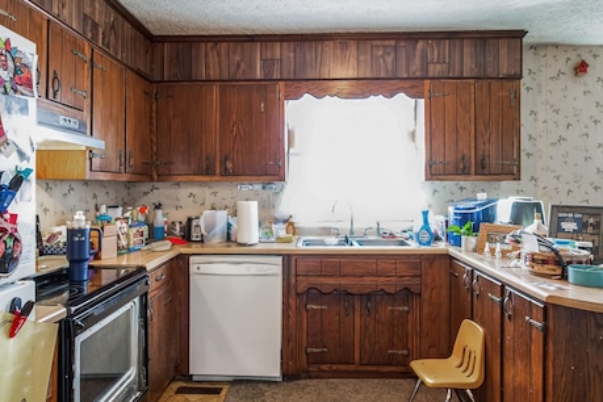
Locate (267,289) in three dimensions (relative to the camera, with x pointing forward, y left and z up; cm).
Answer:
(284, 23, -60)

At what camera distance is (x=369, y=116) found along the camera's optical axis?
3397 mm

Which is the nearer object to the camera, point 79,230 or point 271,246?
point 79,230

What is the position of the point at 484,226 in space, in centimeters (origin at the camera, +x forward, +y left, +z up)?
(257, -115, -16)

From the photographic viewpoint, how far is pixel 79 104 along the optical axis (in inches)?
94.2

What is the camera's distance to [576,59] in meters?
3.42

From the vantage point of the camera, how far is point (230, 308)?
2847mm

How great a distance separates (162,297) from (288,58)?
1.93 metres

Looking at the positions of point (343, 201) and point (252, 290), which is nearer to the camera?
point (252, 290)

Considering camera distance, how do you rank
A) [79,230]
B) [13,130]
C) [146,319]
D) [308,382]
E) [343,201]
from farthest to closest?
1. [343,201]
2. [308,382]
3. [146,319]
4. [79,230]
5. [13,130]

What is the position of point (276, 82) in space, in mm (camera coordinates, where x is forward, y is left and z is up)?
(3223, 184, 902)

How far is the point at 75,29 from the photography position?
2.32 meters

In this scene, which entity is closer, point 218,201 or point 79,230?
point 79,230

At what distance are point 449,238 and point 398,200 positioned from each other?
0.57 meters

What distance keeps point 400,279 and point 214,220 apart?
144cm

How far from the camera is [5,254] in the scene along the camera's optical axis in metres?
1.08

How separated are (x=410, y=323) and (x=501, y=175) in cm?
132

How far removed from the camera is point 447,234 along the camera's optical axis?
3022 mm

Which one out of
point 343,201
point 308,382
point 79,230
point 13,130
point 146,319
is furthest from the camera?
point 343,201

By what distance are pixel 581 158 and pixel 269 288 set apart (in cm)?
280

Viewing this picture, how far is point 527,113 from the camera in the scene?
11.3 feet

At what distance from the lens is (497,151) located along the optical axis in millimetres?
3104

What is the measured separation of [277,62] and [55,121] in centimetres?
184
